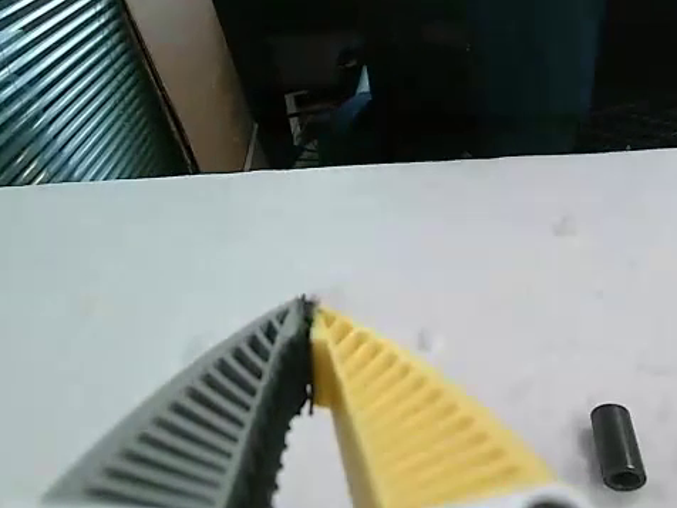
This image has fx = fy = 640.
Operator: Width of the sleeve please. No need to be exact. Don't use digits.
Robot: Two centimetres.
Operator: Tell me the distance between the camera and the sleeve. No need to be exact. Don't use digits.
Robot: Twenty-eight centimetres.
